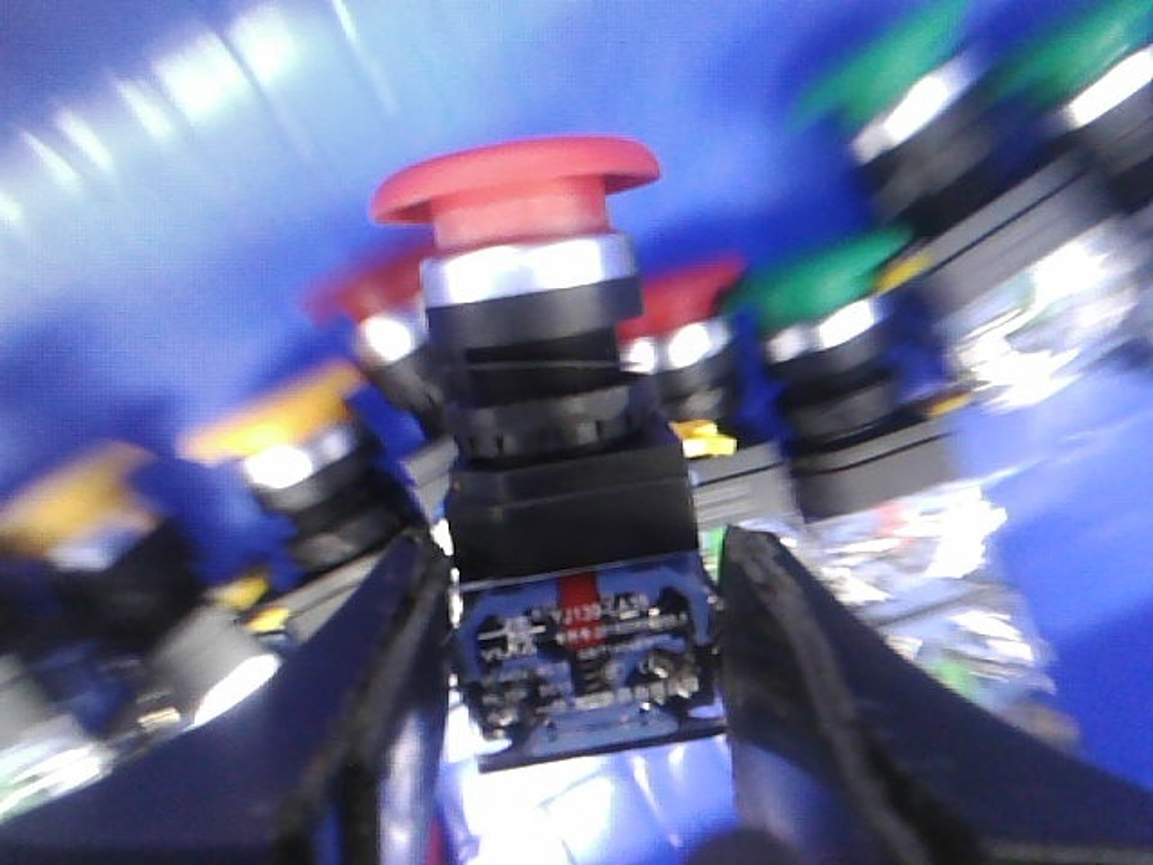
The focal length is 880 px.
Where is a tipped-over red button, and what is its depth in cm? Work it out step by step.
Pixel: (537, 188)
Opposite edges: (371, 209), (659, 174)
Size in pixels = √((659 - 371)² + (209 - 174)²) = 290 px
Actual size ≈ 3.8 cm
Depth = focal length × actual size / size in pixels = 880 × 3.8 / 290 = 11.5 cm
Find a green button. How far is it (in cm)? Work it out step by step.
Pixel: (871, 81)
Opposite edges: (872, 44), (906, 91)
Size in pixels = √((906 - 872)² + (91 - 44)²) = 58 px
Actual size ≈ 1.2 cm
Depth = focal length × actual size / size in pixels = 880 × 1.2 / 58 = 18.2 cm
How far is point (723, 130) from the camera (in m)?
0.220
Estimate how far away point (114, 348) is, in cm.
21.9
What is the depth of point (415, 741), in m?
0.095
